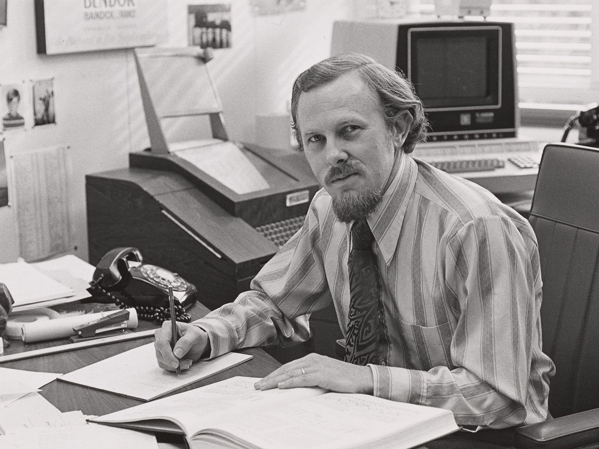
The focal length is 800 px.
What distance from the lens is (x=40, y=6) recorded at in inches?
81.2

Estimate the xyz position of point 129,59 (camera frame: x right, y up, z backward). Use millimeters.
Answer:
(-504, 491, -2372)

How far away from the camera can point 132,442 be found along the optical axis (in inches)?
39.5

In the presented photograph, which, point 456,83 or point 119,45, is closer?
point 119,45

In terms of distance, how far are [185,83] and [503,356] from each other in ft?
4.84

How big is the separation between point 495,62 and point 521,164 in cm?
40

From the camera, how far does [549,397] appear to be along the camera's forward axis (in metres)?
1.45

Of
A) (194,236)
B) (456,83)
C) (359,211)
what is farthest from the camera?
(456,83)

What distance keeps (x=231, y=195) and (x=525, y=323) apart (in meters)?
1.03

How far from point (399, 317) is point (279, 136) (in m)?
1.61

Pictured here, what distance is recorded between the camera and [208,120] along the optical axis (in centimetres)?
272

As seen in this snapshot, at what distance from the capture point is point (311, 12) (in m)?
3.10

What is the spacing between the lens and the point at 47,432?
1.03m

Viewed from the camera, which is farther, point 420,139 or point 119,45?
point 119,45

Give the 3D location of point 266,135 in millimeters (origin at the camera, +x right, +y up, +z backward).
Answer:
(-117, 318, -2835)

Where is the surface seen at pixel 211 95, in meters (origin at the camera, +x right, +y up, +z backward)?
(-0.27, 0.39, -2.44)

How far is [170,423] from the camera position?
102cm

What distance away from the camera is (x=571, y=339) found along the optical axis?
1.40 meters

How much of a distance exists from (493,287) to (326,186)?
311mm

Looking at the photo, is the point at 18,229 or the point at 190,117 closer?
the point at 18,229

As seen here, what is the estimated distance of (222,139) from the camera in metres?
2.44

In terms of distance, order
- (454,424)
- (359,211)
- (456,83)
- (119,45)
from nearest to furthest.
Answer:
(454,424) < (359,211) < (119,45) < (456,83)

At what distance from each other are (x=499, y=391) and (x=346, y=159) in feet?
1.36
